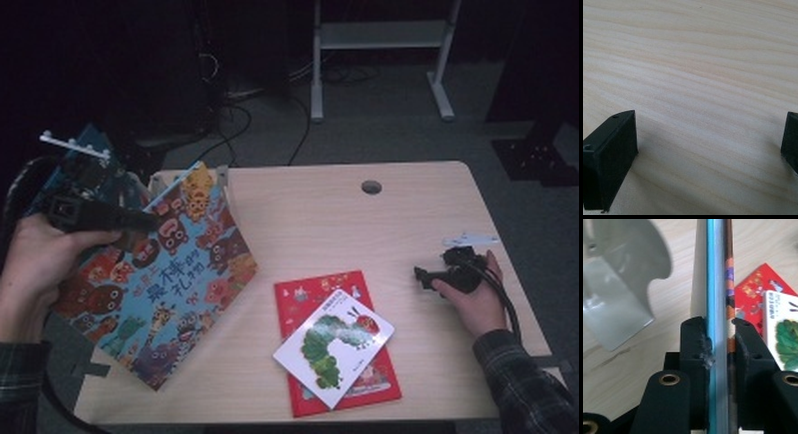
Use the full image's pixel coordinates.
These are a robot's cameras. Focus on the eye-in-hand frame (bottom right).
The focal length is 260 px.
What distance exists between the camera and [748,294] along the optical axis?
17.58 inches

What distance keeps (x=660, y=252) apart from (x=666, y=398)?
0.226 metres

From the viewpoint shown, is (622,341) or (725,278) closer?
(725,278)

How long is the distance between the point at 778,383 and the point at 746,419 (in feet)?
0.062

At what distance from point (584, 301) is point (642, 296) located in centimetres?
8.6

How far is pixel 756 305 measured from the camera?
1.453ft

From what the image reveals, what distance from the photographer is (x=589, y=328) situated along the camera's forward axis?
0.367 meters

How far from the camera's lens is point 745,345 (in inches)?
3.41

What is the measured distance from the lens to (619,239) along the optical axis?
1.062 ft

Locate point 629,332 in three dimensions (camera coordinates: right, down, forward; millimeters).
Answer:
(-89, 9, 380)

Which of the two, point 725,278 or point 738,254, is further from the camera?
point 738,254

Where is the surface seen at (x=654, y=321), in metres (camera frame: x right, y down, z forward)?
(-0.054, -0.008, 0.396)

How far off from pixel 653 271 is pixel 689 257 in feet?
0.536

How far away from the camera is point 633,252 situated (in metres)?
0.315

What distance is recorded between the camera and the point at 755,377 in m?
0.079

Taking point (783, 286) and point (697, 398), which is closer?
point (697, 398)

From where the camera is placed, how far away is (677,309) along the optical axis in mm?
413

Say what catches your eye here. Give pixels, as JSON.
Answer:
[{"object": "metal folding book rack", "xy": [588, 268]}]
